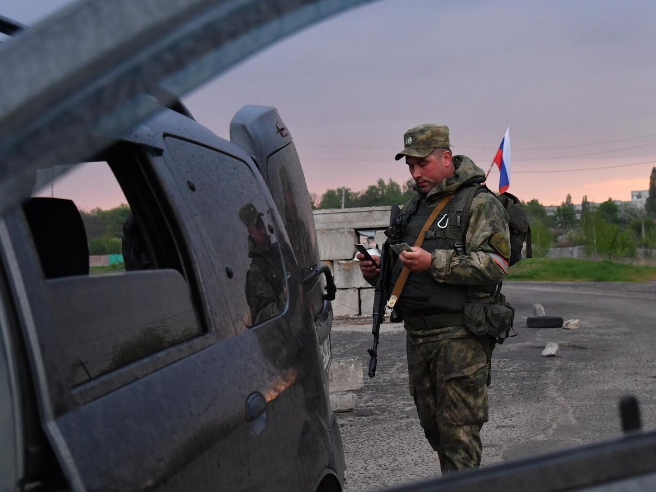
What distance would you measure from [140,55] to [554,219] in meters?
54.3

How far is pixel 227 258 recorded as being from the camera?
6.88ft

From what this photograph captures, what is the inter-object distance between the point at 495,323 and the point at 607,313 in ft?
30.5

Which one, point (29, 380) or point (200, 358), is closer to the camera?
point (29, 380)

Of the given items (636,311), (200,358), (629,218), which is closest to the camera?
(200,358)

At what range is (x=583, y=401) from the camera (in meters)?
6.14

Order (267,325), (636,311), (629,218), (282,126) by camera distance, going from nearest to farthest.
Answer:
(267,325) → (282,126) → (636,311) → (629,218)

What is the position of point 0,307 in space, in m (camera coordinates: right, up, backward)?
(-0.49, -0.09, -1.29)

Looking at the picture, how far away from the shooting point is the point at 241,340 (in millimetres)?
2028

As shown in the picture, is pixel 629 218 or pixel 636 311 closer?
pixel 636 311

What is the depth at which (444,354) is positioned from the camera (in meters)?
4.07

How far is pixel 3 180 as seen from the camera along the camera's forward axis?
2.40ft

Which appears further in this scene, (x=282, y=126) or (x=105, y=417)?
(x=282, y=126)

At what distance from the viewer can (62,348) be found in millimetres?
1448

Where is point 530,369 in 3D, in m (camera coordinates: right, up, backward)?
(1.90, -1.16, -7.78)

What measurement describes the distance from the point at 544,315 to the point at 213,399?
1034 centimetres

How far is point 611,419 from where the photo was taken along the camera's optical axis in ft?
18.2

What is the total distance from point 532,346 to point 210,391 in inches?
310

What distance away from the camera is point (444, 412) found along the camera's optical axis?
13.1 ft

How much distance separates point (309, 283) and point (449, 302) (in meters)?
1.21

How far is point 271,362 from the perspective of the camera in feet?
6.92

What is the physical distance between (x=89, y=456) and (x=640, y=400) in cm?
527

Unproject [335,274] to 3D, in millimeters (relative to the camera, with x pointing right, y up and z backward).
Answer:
(117, -446, -13041)
